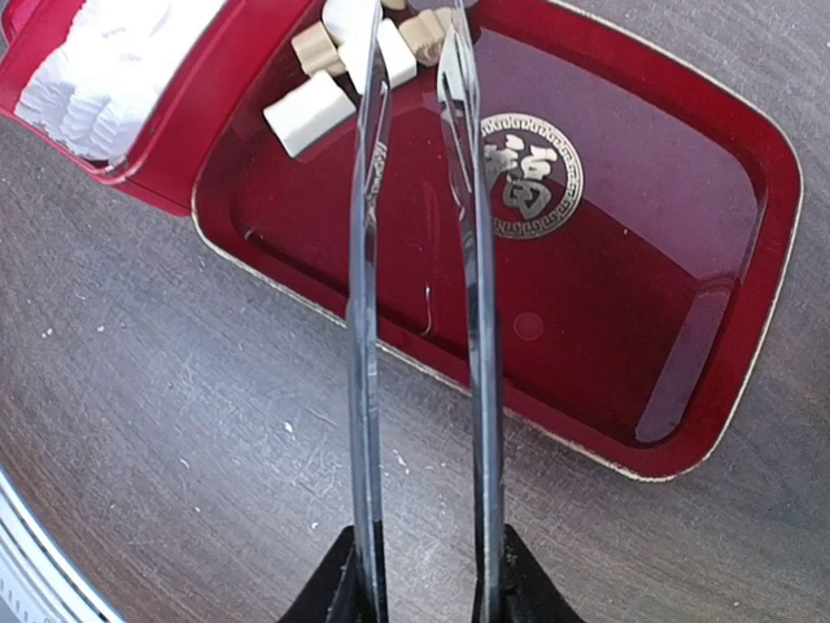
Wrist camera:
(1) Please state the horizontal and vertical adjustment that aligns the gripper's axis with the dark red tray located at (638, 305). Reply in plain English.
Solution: I'd say 8.5cm to the right and 2.3cm up.
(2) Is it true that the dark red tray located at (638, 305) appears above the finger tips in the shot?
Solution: Yes.
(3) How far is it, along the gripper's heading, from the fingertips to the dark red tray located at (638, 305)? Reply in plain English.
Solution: I'd say 8.7cm.
